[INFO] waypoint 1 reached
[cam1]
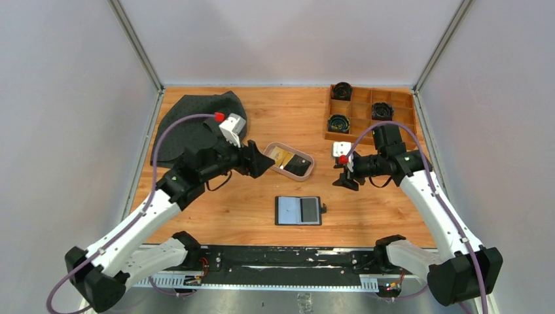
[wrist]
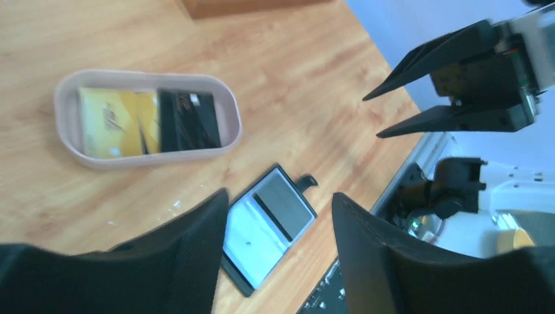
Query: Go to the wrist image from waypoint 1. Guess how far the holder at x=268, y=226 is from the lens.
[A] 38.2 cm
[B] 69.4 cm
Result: [A] 38.2 cm
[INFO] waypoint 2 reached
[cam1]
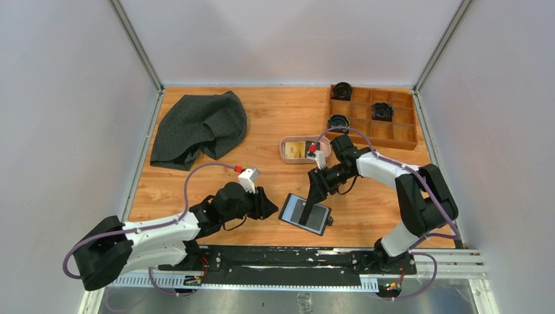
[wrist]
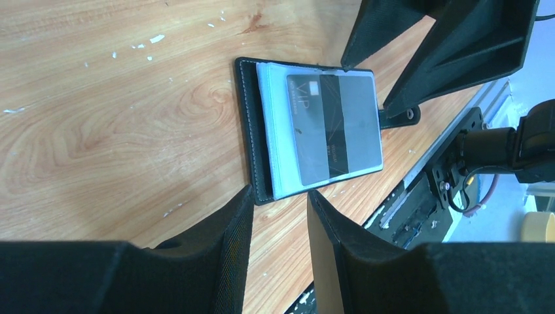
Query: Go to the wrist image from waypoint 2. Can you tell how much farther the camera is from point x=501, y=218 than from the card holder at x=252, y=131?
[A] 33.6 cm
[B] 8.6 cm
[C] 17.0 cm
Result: [A] 33.6 cm
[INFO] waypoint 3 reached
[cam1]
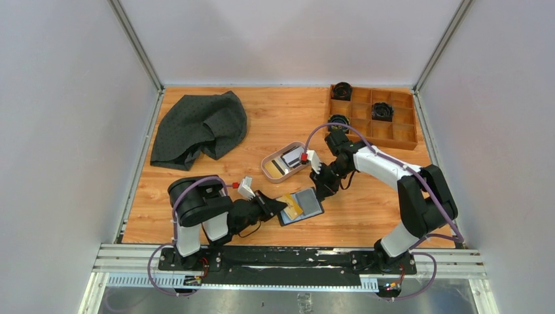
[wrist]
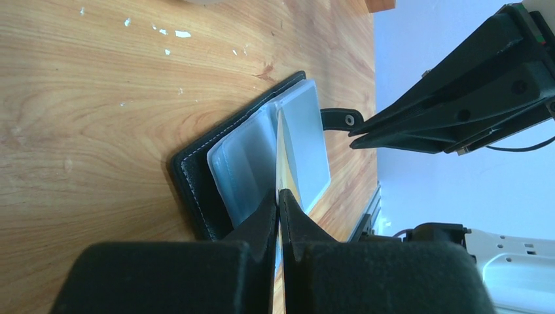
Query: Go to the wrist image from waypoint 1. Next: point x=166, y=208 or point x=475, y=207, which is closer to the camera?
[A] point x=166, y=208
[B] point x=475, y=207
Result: [A] point x=166, y=208
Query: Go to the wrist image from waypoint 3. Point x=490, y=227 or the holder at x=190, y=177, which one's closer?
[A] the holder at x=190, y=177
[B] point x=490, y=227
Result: [A] the holder at x=190, y=177
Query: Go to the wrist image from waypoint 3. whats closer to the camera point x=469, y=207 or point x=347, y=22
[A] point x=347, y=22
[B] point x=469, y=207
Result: [A] point x=347, y=22
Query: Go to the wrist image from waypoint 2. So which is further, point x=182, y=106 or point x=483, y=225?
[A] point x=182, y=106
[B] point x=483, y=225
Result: [B] point x=483, y=225
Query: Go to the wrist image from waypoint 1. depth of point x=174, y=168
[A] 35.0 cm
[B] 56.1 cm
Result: [A] 35.0 cm
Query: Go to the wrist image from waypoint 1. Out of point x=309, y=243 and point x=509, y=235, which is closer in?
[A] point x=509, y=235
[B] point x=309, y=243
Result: [B] point x=309, y=243
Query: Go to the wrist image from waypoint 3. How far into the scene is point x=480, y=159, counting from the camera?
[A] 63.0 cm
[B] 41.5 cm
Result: [A] 63.0 cm
